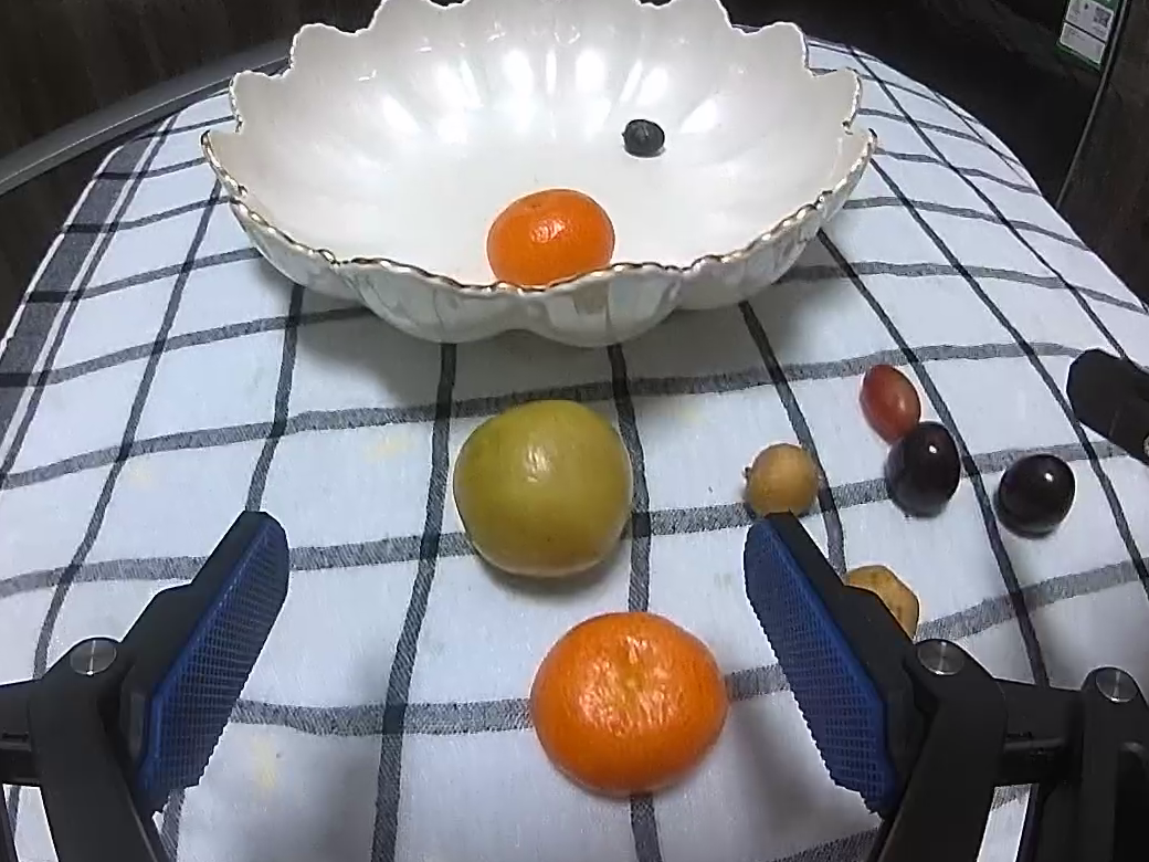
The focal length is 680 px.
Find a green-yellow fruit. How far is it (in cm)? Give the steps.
Position in the image: (545, 482)
Opposite edges: (459, 511), (630, 468)
Apparent size = √((630 − 459)² + (511 − 468)²) = 176 px
Physical size ≈ 4.5 cm
Depth = focal length × physical size / apparent size = 680 × 4.5 / 176 = 17.4 cm
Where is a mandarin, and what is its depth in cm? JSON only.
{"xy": [624, 696], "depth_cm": 12.8}
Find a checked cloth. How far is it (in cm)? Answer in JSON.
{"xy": [379, 845], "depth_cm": 12.8}
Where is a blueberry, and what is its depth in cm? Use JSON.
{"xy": [643, 137], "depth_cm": 32.6}
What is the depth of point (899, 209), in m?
0.302
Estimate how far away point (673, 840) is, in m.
0.128
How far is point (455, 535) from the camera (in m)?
0.199
